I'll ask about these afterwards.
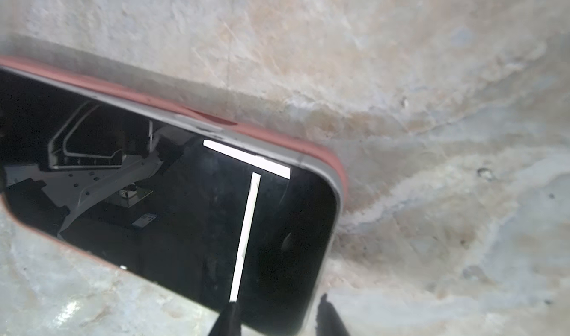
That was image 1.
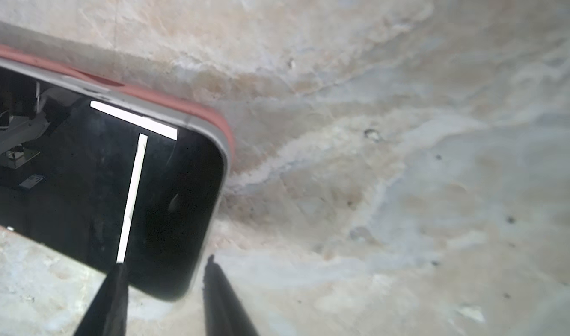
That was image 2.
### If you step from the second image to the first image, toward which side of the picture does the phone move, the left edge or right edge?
right edge

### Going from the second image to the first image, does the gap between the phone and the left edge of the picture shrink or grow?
grow

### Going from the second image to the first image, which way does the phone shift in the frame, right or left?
right

